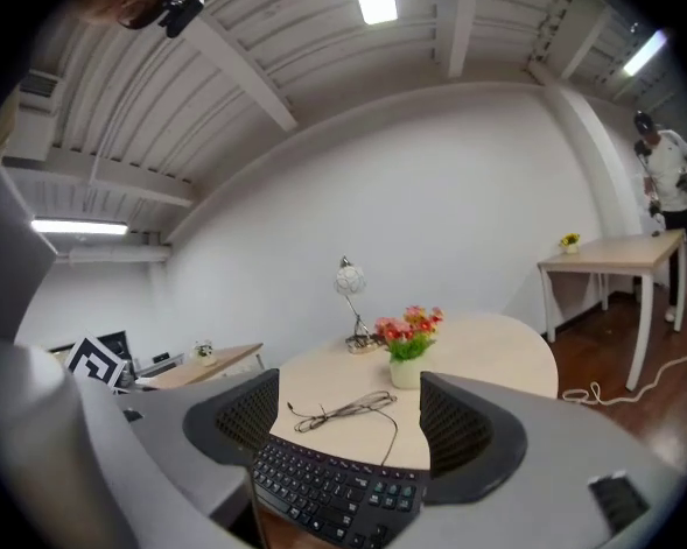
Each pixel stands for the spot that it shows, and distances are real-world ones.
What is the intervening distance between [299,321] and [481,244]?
174.2 cm

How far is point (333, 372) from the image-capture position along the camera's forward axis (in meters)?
0.587

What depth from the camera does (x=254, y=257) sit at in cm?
174.0

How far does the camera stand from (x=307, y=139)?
150.6 centimetres

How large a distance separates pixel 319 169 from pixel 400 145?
2.491 ft

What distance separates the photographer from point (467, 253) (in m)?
1.209

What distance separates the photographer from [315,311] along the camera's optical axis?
1.591 m

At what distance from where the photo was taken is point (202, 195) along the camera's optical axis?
6.049ft

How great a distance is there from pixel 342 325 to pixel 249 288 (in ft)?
3.600

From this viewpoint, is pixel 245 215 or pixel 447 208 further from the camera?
pixel 245 215

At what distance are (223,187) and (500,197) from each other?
2.842 metres

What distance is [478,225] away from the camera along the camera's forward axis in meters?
1.167

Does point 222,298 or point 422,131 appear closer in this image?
point 422,131

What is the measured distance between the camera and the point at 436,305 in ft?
4.256

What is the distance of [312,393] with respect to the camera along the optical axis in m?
0.475

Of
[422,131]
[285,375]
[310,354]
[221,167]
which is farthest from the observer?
[221,167]

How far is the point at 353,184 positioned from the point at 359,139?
465 millimetres

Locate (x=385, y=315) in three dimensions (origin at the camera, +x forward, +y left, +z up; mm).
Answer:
(1416, -350, -341)

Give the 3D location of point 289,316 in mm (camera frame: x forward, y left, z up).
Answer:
(1673, 533, -414)

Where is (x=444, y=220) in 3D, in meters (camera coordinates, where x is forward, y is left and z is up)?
(1.242, -0.797, 0.429)

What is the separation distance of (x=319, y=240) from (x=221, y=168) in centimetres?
164.1

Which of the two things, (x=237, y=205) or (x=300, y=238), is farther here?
(x=237, y=205)

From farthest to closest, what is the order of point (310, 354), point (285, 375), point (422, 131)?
point (422, 131), point (310, 354), point (285, 375)
